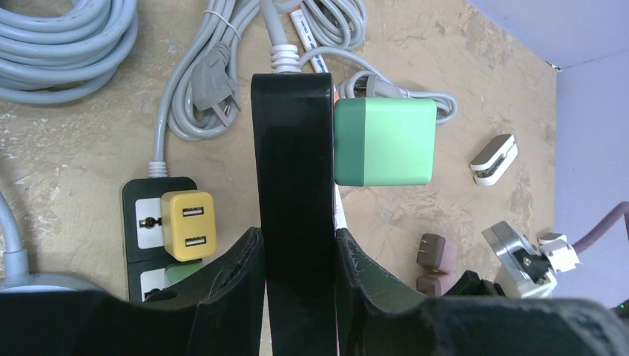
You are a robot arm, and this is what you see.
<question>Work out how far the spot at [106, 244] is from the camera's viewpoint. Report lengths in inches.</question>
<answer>9.0 inches</answer>
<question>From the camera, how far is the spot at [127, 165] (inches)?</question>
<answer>9.3 inches</answer>
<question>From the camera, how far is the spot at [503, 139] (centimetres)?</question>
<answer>50.5 centimetres</answer>
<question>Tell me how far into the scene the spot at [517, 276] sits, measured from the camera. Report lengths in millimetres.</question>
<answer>256 millimetres</answer>
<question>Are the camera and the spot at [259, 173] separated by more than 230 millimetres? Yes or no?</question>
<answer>no</answer>
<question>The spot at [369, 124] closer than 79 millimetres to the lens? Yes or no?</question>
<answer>no</answer>
